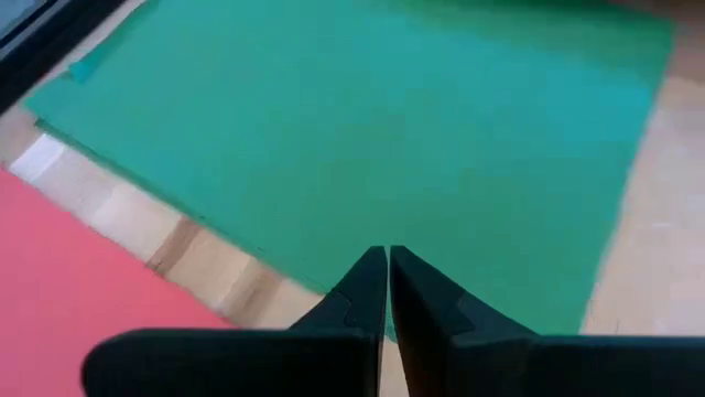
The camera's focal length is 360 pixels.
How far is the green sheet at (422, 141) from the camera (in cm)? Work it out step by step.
Real size ≈ 33.6 cm
Edge pixels: (62, 76), (625, 178)
Apparent size = √((625 - 62)² + (178 - 76)²) = 572 px
Depth = focal length · real size / apparent size = 360 · 33.6 / 572 = 21.1 cm
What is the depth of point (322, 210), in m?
0.181
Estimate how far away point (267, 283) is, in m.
0.169
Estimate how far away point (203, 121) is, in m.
0.207
